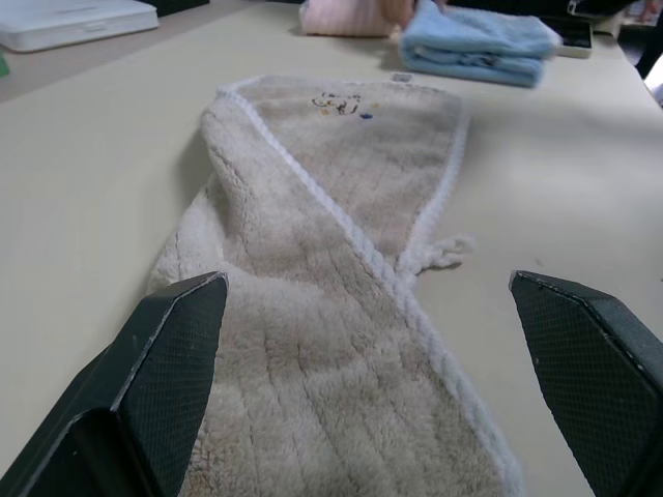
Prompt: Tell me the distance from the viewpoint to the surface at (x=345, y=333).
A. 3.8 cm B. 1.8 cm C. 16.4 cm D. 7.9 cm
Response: C

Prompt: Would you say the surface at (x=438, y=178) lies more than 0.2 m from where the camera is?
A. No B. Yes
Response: B

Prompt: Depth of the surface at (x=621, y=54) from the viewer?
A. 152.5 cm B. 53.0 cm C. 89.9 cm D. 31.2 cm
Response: B

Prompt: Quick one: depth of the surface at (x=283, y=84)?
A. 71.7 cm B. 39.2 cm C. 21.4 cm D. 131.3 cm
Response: B

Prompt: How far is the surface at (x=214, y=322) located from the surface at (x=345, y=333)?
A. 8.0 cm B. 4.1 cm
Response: A

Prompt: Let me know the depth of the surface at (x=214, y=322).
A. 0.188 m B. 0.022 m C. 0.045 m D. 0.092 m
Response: D

